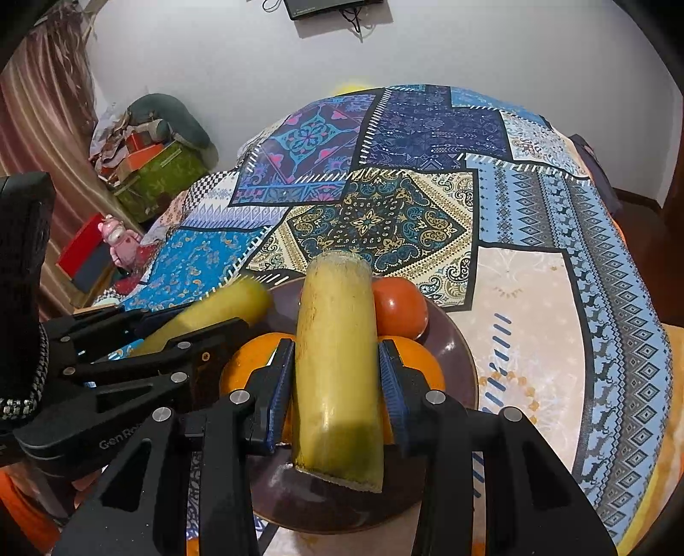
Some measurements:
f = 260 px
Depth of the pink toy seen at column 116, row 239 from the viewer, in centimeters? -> Around 67.1 cm
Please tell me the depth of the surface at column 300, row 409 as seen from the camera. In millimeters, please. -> Around 92 mm
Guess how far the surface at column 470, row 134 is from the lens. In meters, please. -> Around 0.289 m
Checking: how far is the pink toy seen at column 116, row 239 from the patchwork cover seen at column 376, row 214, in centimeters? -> Around 89.3 cm
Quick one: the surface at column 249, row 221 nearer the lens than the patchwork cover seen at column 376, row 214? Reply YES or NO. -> NO
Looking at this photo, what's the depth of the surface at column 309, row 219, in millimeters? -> Around 315 mm
